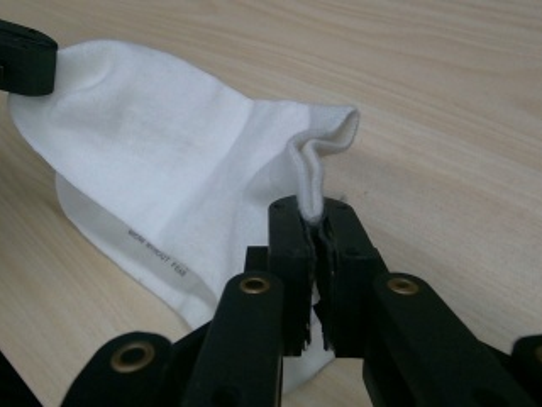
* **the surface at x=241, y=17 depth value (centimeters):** 25
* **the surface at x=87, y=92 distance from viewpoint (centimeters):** 17
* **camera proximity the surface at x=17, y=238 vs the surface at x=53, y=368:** surface at x=53, y=368
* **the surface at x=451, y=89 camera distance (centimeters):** 19
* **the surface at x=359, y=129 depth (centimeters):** 19
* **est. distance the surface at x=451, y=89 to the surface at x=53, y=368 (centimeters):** 24
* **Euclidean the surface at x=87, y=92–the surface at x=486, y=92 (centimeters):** 19
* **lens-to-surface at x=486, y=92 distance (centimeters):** 18
